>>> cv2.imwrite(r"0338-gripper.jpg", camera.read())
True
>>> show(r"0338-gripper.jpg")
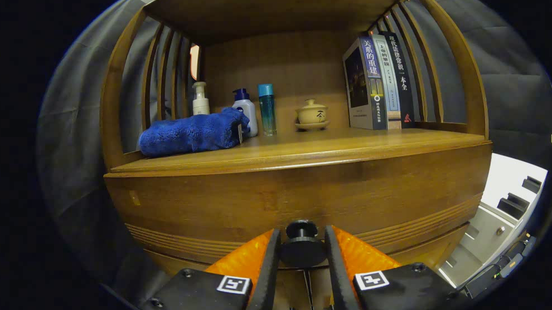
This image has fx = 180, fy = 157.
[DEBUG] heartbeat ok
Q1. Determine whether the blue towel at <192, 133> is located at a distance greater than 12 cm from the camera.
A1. Yes.

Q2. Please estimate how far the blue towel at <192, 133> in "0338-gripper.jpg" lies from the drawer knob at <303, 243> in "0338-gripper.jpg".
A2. 22.7 cm.

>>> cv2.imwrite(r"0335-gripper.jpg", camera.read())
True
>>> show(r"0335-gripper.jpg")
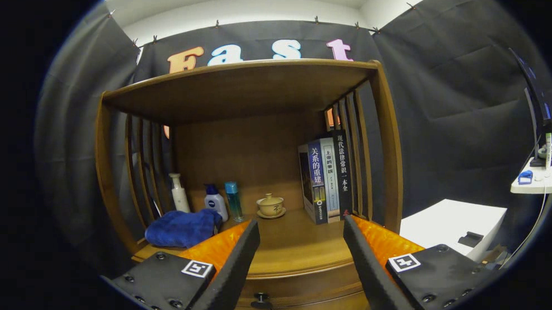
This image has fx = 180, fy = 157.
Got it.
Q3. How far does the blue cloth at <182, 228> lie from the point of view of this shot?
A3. 37.2 cm.

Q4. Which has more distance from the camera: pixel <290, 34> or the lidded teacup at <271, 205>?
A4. Pixel <290, 34>.

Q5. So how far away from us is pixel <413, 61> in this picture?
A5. 90.2 cm.

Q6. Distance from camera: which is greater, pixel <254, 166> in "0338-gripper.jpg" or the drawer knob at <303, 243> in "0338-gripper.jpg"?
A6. Pixel <254, 166> in "0338-gripper.jpg".

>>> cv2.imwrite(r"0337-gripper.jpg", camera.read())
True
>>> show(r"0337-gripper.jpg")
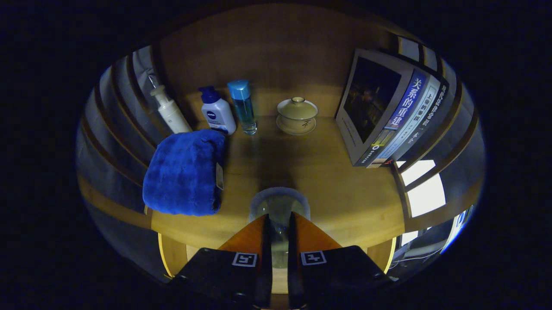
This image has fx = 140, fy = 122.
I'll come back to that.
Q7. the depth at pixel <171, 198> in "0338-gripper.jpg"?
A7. 18.1 cm.

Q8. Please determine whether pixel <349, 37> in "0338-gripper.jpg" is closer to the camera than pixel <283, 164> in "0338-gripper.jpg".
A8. No.

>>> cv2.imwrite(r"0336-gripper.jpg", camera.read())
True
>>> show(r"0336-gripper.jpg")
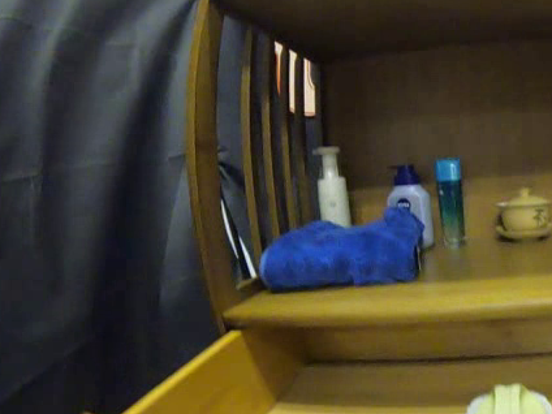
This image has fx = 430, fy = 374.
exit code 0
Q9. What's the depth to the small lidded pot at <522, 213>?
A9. 55.1 cm.

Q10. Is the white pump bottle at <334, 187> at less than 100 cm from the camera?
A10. Yes.

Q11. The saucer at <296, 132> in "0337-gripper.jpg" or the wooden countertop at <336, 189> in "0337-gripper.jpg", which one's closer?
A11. The wooden countertop.

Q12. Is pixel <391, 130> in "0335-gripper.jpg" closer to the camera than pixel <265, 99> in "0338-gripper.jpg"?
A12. Yes.

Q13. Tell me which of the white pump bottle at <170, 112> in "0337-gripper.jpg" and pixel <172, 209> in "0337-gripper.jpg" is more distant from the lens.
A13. The white pump bottle at <170, 112> in "0337-gripper.jpg".

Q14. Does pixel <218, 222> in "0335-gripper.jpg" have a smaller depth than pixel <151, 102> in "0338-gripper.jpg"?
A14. No.

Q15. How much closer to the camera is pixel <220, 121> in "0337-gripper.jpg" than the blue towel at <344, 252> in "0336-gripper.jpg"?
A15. 17.4 cm.

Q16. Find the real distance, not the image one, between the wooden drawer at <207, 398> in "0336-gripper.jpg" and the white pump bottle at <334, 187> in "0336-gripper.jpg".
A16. 42.8 cm.

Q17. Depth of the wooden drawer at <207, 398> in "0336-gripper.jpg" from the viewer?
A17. 36.9 cm.

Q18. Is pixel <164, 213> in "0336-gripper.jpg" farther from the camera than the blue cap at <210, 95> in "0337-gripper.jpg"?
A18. Yes.

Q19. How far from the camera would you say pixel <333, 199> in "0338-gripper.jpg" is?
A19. 15.9 cm.

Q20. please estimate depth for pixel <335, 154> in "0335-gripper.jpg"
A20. 45.9 cm.

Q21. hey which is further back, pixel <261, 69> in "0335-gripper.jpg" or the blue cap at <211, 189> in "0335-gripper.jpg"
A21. The blue cap at <211, 189> in "0335-gripper.jpg".

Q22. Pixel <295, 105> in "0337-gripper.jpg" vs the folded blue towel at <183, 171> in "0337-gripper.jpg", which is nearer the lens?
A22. The folded blue towel at <183, 171> in "0337-gripper.jpg".

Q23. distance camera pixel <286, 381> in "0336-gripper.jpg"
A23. 49.3 cm.

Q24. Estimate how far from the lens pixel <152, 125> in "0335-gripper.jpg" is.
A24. 47.1 cm.

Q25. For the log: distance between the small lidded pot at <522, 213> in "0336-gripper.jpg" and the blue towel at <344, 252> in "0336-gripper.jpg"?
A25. 30.5 cm.

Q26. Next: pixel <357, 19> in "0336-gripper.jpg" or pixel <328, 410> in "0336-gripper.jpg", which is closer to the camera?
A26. Pixel <328, 410> in "0336-gripper.jpg".

